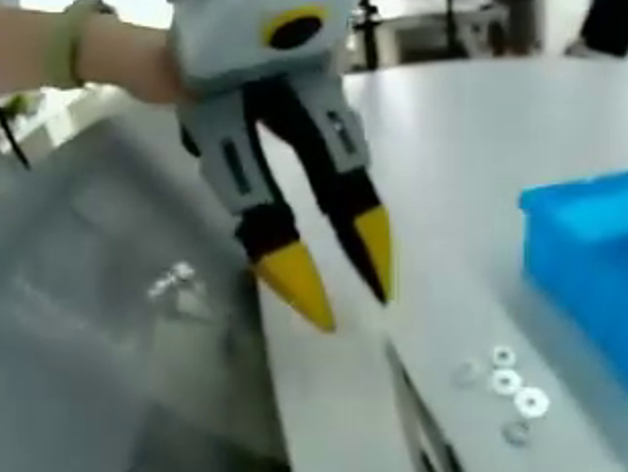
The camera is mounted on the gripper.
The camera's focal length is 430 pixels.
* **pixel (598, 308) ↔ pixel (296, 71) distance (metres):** 0.19
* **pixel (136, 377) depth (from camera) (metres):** 0.22
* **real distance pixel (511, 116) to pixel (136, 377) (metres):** 0.50
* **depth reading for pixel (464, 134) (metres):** 0.46
